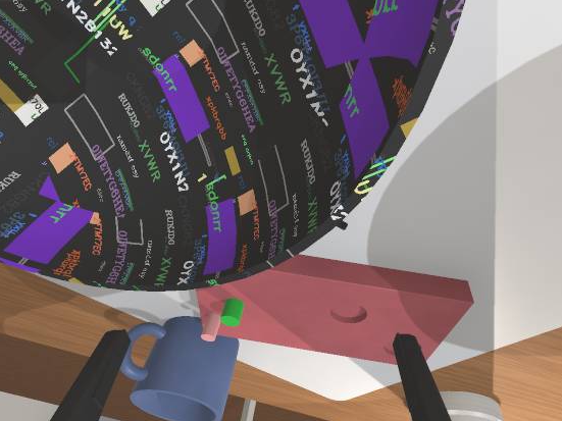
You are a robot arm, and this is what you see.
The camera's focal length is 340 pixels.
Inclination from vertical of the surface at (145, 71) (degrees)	90°
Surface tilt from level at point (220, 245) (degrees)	72°
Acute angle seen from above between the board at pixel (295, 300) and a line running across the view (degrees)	4°
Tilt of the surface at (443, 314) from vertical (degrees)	90°
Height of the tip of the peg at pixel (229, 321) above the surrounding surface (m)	0.015 m
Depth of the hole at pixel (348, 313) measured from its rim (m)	0.005 m
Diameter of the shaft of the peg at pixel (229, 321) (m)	0.014 m
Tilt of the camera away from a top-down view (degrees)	42°
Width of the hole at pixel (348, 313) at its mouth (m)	0.026 m
